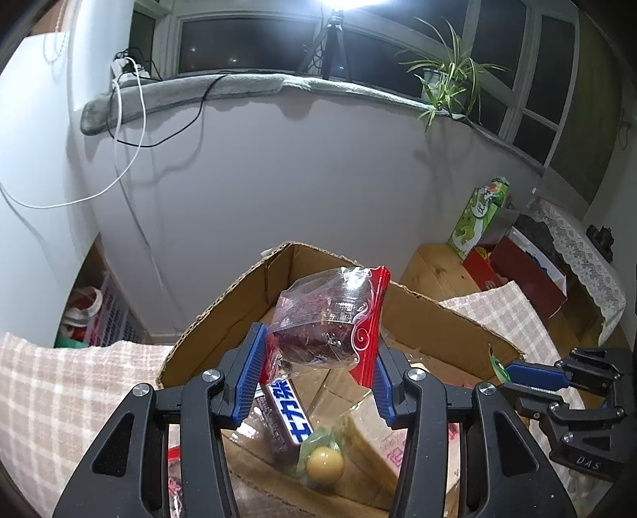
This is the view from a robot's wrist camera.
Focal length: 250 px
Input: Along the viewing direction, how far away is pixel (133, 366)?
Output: 156 millimetres
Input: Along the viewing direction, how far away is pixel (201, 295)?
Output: 682 millimetres
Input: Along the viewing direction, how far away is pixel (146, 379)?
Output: 153 millimetres
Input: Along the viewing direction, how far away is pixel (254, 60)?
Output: 857 millimetres
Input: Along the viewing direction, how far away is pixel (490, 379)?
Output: 186 millimetres
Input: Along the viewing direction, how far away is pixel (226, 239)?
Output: 577 millimetres
